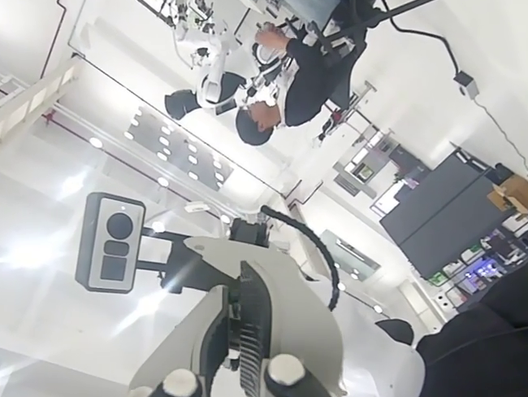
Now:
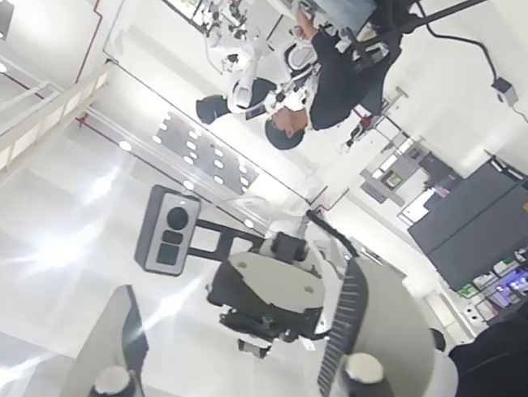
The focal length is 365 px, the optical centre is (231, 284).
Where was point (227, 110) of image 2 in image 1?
[196, 105]
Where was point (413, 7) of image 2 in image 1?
[377, 1]
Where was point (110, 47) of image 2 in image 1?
[75, 41]
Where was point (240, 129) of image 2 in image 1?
[212, 124]
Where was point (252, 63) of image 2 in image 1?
[219, 57]
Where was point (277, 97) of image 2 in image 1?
[248, 91]
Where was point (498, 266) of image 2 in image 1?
[465, 254]
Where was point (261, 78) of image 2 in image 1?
[229, 72]
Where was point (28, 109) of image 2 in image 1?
out of view
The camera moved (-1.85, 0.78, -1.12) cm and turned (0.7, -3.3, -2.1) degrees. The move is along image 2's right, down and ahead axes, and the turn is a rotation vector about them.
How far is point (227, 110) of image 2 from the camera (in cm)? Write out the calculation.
Same point in image 1: (196, 105)
Lens distortion: small
Without the rotation = (196, 105) rotated by (-0.7, 3.3, 2.1) degrees = (224, 110)
Shift in x = 224 - 227 = -3 px, too small to triangulate
Estimated depth ~ 268.1 cm
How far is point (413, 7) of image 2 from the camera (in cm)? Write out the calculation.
Same point in image 1: (377, 1)
Lens distortion: small
Without the rotation = (377, 1) rotated by (-0.7, 3.3, 2.1) degrees = (411, 7)
Shift in x = 411 - 413 = -2 px, too small to triangulate
Estimated depth ~ 225.9 cm
